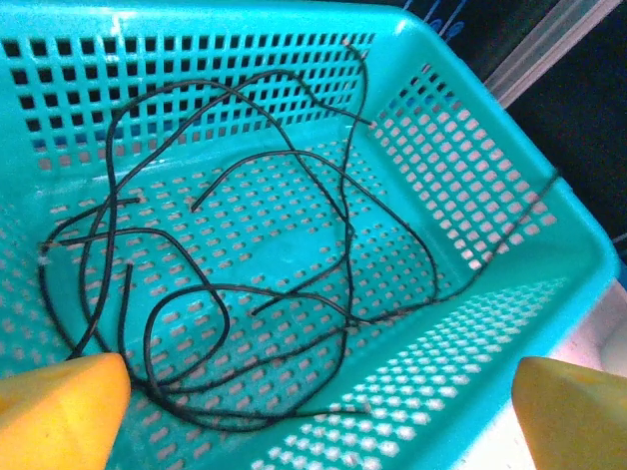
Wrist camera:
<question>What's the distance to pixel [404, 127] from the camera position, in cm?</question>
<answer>It's roughly 34.9 cm from the lens.</answer>
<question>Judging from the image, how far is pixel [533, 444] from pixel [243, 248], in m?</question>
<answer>About 0.210 m apart.</answer>
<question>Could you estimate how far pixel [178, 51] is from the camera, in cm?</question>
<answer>The camera is 22.1 cm from pixel [178, 51].</answer>
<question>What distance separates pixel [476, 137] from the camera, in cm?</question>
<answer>About 31.1 cm from the camera.</answer>
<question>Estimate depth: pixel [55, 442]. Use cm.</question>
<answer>Roughly 7.0 cm from the viewpoint.</answer>
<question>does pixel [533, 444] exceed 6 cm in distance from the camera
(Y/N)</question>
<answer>Y</answer>
